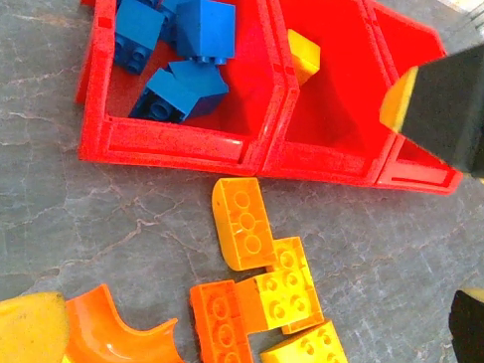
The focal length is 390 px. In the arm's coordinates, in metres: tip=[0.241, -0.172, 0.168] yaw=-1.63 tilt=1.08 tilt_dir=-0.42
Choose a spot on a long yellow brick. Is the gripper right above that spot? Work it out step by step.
Long yellow brick: pixel (242, 226)
Going straight down, the gripper lands at: (108, 352)
Error right in the image ≈ 0.074 m
Error up in the image ≈ 0.082 m
Image right, in the arm's axes = (cos(yaw), sin(yaw)) = (cos(-1.63), sin(-1.63)) = (-0.059, -0.998)
Image up, in the arm's axes = (-sin(yaw), cos(yaw)) = (0.998, -0.059)
Move = error right × image right + error up × image up = 0.074 × (-0.059, -0.998) + 0.082 × (0.998, -0.059) = (0.077, -0.079) m
Goal = tip + move = (0.241, -0.172) + (0.077, -0.079) = (0.318, -0.251) m
Distance to move = √(0.077² + (-0.079)²) = 0.110 m
Lined up (within 0.02 m)? 0.110 ≥ 0.02, so no
